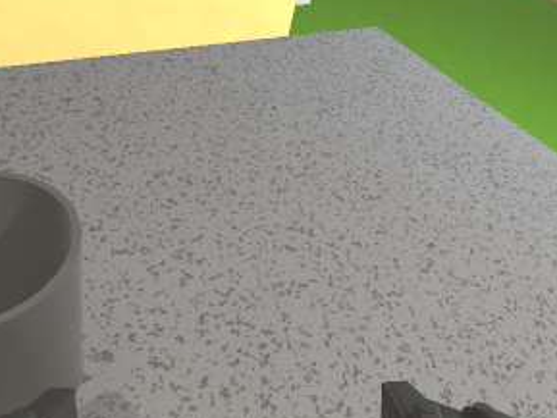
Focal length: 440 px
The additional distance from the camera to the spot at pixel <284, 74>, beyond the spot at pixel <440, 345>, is 21.1 centimeters.
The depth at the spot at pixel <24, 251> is 19.2 centimeters.
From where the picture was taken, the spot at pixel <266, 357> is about 25.6 centimeters away.
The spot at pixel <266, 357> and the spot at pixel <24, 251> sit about 14.3 centimeters from each other.
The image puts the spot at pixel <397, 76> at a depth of 55.3 centimeters.
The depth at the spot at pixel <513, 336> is 30.7 centimeters.
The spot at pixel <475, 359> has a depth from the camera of 28.7 centimeters.
